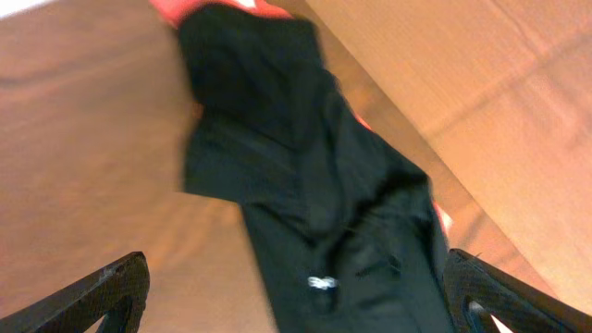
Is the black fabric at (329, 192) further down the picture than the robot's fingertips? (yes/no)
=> No.
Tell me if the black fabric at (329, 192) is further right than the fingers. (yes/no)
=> Yes
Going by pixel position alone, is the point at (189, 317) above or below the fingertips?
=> The point at (189, 317) appears below the fingertips in the photo.
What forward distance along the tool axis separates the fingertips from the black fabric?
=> Something like 218 mm.
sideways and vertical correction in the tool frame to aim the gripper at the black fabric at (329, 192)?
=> It's 39 mm to the right and 94 mm down.
